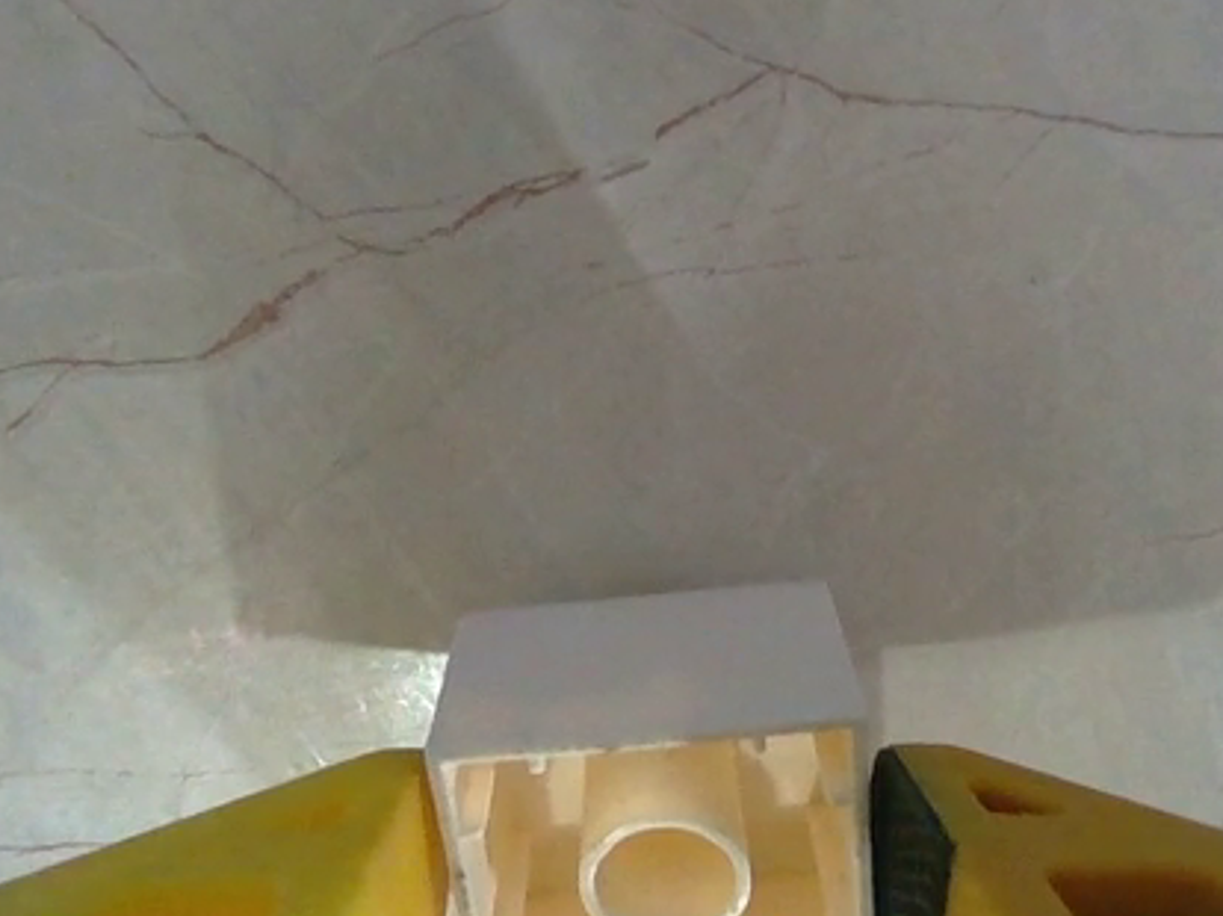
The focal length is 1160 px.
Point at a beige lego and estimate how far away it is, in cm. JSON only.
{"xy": [645, 760], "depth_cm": 8.5}
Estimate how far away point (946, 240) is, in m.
0.09
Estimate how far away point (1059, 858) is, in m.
0.07
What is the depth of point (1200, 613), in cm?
10.6
